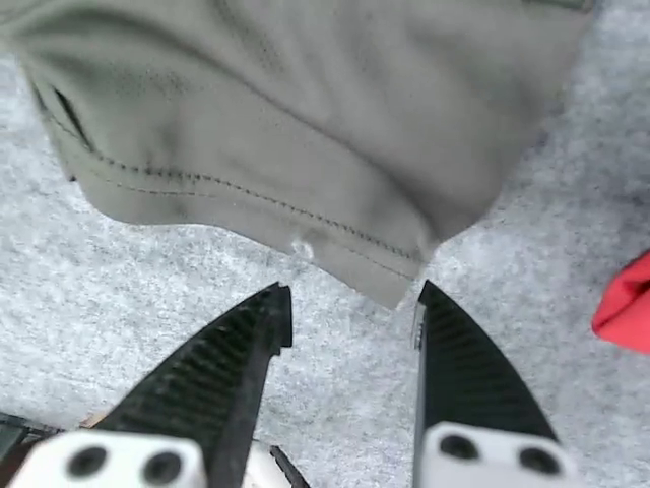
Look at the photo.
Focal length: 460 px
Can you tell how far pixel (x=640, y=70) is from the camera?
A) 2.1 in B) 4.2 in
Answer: B
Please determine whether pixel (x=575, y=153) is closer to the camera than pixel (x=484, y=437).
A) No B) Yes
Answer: A
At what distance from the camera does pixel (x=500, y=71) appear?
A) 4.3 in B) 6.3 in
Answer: A
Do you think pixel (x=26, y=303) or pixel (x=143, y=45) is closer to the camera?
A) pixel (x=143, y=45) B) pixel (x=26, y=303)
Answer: A
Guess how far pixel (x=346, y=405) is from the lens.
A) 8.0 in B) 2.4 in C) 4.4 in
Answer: A
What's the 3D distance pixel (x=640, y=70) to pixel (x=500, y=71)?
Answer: 1.2 in.
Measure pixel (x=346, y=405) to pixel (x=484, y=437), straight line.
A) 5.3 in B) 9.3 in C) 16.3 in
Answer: A
